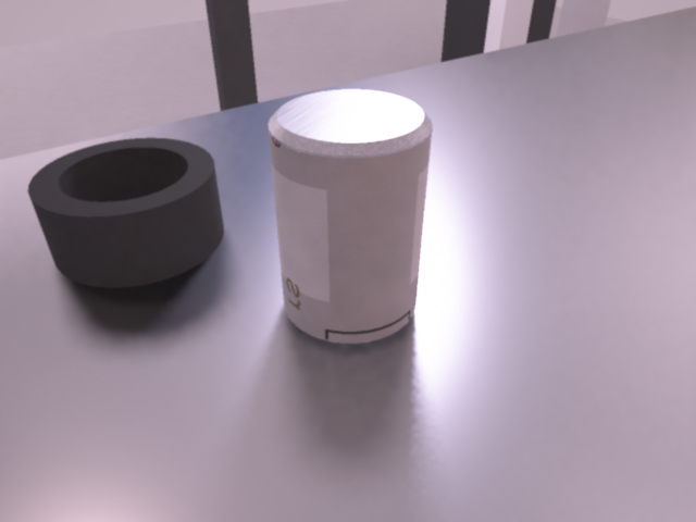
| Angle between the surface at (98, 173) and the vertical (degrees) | 0 |
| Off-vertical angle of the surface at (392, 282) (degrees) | 0 |
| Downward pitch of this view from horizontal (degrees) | 35 |
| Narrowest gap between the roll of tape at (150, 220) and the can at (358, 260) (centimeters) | 6.3 |
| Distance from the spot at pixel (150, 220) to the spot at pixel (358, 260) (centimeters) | 12.9 |
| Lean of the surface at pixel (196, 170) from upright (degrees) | 90 |
